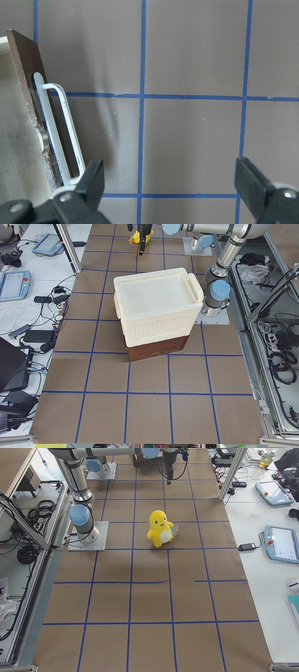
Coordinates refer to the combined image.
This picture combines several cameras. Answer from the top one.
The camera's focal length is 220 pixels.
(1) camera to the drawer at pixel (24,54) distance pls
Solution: 32.6cm
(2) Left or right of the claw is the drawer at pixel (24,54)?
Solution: Left
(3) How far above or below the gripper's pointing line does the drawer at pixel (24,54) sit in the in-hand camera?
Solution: 8.7cm up
